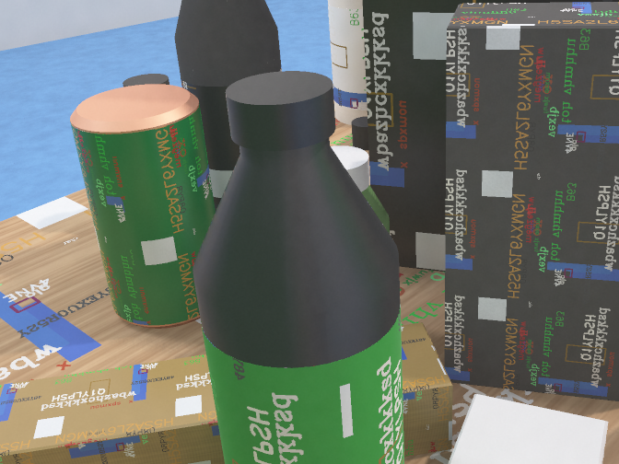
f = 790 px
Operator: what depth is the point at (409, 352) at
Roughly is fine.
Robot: It's roughly 0.34 metres from the lens.
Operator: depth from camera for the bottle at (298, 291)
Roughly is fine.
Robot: I'd estimate 0.22 metres.
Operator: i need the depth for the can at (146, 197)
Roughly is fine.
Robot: It's 0.40 metres away.
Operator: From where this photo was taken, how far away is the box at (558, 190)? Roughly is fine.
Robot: Approximately 0.32 metres.
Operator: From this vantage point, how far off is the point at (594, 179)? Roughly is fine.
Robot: Close to 0.31 metres.
